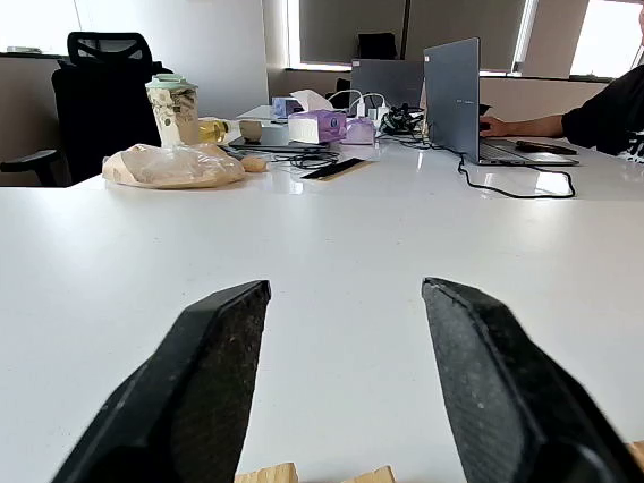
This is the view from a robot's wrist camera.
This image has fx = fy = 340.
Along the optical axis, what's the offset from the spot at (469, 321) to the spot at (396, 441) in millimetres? around 108 millimetres
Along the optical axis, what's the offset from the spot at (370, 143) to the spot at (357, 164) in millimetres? around -224 millimetres
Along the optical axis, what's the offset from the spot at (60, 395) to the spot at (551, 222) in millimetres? around 288 millimetres
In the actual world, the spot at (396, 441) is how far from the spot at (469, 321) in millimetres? around 141 millimetres
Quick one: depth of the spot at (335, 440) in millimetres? around 175 millimetres
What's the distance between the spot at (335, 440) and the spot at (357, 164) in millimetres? around 709 millimetres
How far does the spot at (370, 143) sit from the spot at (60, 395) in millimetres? around 973 millimetres
